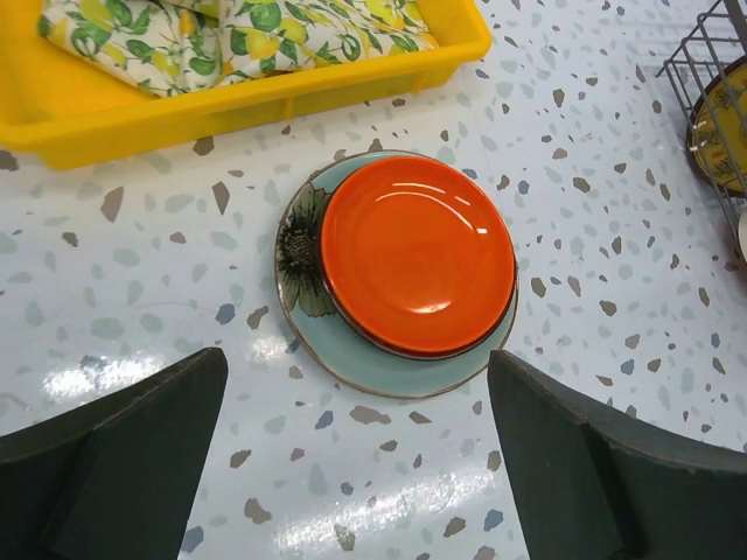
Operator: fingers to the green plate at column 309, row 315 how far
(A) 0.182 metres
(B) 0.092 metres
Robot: A
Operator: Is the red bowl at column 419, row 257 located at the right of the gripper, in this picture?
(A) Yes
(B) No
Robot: A
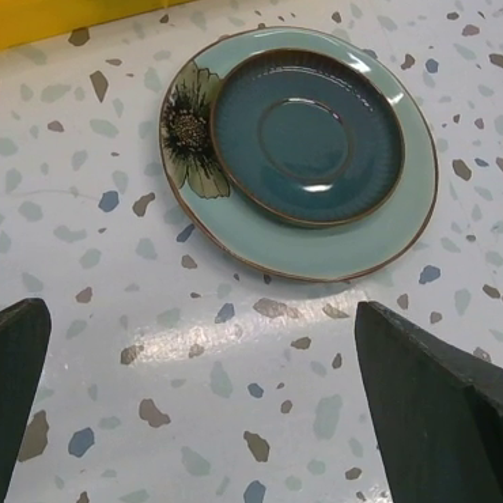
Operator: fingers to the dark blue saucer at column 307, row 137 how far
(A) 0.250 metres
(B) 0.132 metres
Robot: A
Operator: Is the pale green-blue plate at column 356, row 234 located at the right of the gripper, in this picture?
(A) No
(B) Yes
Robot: B
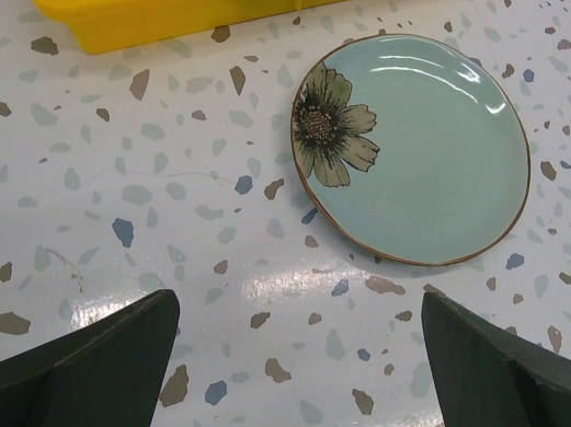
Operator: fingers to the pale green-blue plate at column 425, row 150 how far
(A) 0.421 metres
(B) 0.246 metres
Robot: B
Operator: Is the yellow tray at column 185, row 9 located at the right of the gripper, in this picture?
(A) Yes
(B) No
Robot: B
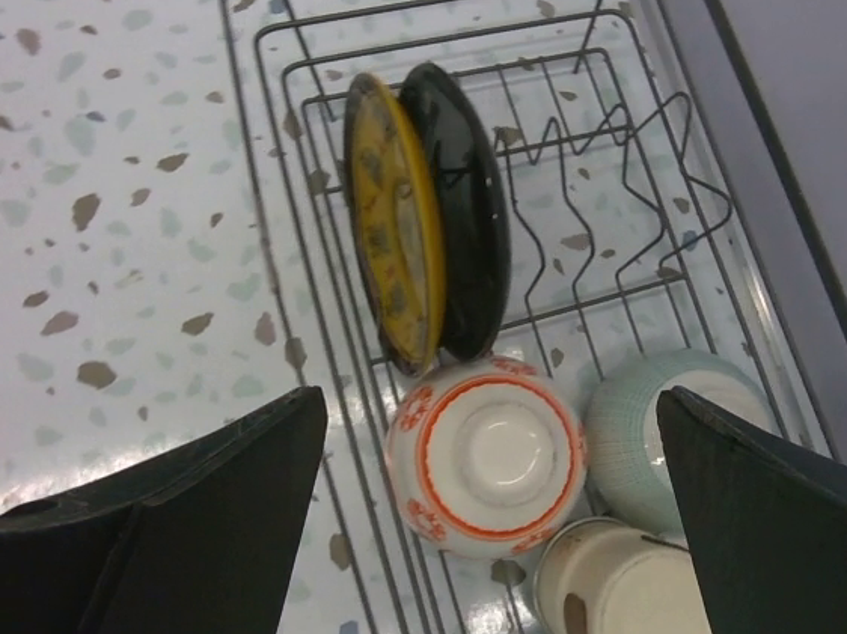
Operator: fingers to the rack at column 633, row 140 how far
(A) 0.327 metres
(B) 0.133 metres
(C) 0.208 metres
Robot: A
